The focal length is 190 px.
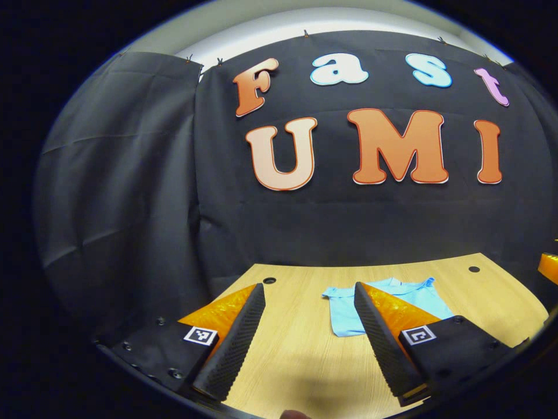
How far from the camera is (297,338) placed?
36.9 cm

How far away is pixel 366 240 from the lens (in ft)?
2.225

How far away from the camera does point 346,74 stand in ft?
1.746

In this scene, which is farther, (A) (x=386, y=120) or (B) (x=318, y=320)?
(A) (x=386, y=120)

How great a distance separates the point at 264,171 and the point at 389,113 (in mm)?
563

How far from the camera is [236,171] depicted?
2.650 ft

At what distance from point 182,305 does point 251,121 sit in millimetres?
1015

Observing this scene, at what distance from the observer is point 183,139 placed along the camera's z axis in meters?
0.828

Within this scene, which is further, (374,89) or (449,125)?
(374,89)

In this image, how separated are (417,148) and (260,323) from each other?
83.7 cm

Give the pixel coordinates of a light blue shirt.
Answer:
(344, 309)

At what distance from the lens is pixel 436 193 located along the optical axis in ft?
1.666

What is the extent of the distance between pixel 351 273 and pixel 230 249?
1.898ft

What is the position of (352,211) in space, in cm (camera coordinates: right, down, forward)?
(28.2, 0.8, 67.4)

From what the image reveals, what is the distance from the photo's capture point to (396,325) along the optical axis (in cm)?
7.0

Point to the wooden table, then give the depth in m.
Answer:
(298,348), 0.330 m

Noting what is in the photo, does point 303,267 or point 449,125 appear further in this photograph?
point 303,267

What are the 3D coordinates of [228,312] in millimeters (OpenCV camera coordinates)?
(-36, 75, 102)

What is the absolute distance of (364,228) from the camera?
67.1 centimetres
